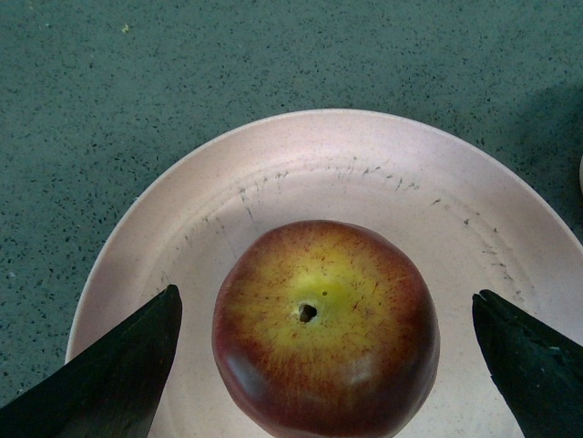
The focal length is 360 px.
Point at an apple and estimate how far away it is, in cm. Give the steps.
Location: (326, 332)
Edges: (212, 328), (437, 328)
Apparent size = 437 - 212 = 225 px
Physical size ≈ 6.7 cm
Distance from the camera = focal length · physical size / apparent size = 360 · 6.7 / 225 = 10.7 cm
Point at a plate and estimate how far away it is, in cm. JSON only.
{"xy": [476, 230], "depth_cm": 18.4}
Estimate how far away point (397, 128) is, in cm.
18.6
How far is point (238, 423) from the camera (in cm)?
15.2
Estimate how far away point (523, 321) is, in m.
0.08
